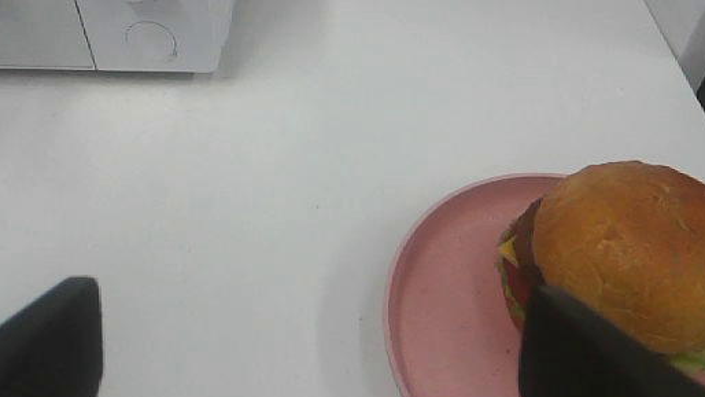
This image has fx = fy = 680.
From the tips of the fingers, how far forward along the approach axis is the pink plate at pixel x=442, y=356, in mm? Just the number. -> 192
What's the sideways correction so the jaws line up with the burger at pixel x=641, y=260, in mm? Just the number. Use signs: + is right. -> 144
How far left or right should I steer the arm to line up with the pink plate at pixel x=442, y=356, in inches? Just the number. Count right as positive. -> 2.7
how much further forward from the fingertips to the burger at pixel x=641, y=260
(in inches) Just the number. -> 6.3
